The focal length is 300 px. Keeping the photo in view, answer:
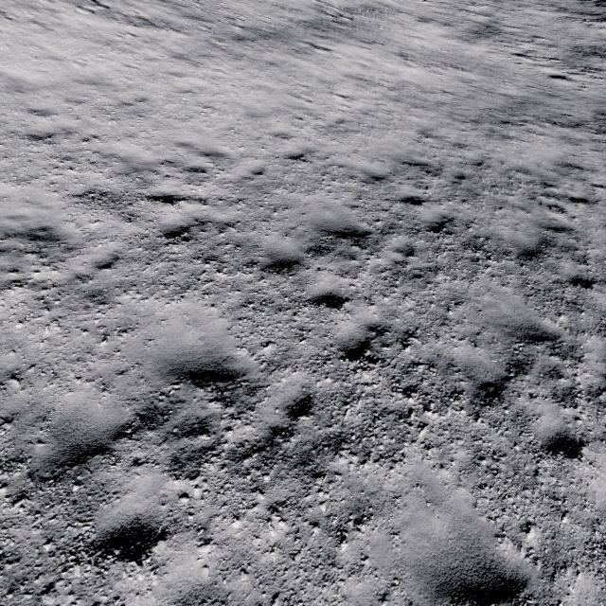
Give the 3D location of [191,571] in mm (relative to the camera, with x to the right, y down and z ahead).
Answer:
(-1146, 2765, 3121)

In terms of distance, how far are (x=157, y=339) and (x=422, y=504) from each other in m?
4.25

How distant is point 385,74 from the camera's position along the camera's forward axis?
12.7 metres

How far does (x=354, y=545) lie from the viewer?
343cm

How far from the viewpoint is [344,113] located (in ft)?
33.3

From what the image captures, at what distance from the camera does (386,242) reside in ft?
21.7

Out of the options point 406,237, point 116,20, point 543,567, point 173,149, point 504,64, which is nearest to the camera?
point 543,567

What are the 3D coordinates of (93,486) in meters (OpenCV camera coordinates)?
(-2.37, 2.07, 3.42)

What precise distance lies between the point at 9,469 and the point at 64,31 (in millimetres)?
12367

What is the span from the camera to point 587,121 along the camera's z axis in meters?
12.8

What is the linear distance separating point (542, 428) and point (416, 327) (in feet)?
7.60

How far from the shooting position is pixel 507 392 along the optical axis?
4.86 metres

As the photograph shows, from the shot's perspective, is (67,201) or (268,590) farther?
(67,201)

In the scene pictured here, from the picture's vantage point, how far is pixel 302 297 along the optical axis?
541cm

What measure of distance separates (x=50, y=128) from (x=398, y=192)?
8389mm

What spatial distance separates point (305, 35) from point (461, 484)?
17.3 m

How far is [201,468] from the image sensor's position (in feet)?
12.0

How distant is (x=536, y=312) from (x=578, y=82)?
18152mm

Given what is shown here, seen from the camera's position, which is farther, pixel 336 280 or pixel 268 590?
pixel 336 280

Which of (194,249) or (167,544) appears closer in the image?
(167,544)

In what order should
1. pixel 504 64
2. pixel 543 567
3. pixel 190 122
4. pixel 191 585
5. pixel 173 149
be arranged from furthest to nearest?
1. pixel 504 64
2. pixel 190 122
3. pixel 173 149
4. pixel 543 567
5. pixel 191 585

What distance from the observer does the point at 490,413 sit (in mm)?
4613

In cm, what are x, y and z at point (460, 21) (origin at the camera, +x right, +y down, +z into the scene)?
(1061, -1896, 2039)
